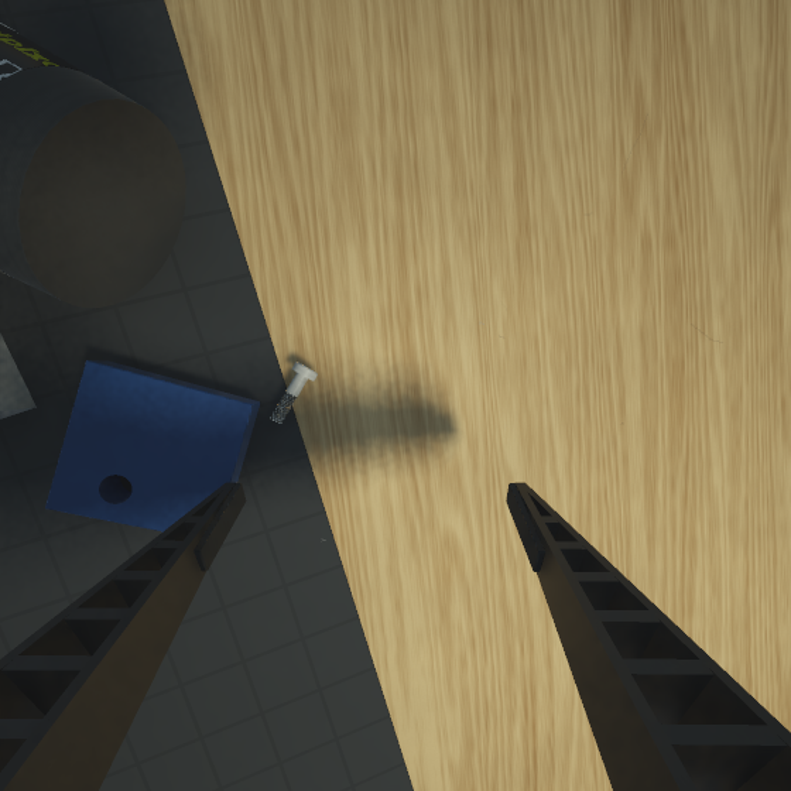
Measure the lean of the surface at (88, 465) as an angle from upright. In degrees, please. 90 degrees
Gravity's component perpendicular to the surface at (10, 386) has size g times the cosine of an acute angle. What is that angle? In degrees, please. 90 degrees
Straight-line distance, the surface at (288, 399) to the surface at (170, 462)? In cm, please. 5 cm
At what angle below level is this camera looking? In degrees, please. 80 degrees
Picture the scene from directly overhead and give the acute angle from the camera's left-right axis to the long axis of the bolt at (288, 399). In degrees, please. 59 degrees
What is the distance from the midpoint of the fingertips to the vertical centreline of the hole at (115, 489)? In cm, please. 11 cm
